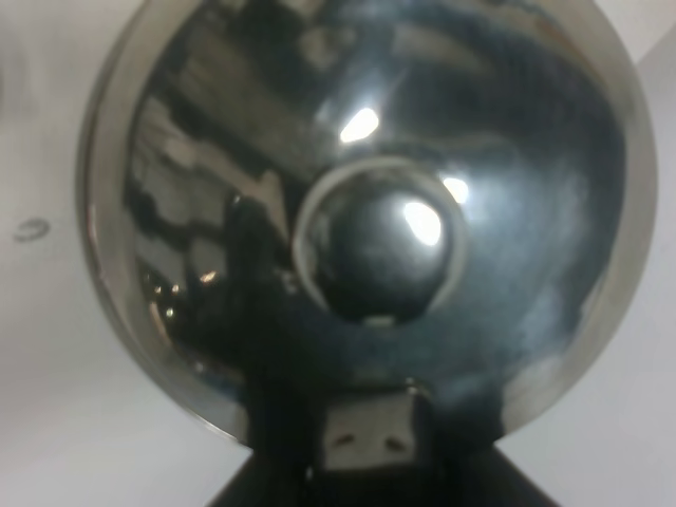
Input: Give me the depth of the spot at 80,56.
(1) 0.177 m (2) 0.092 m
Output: (1) 0.177 m
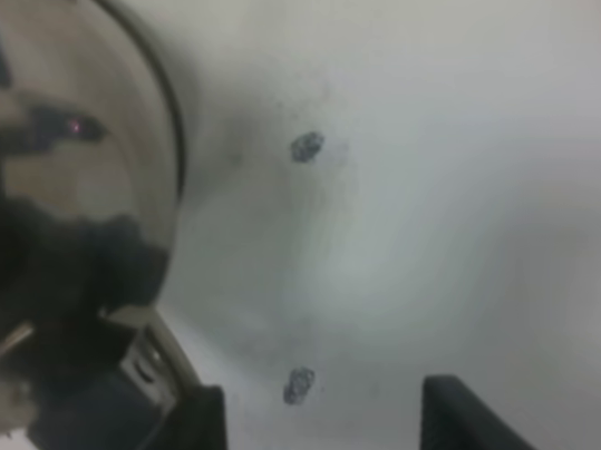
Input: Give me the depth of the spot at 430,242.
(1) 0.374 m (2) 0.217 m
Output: (2) 0.217 m
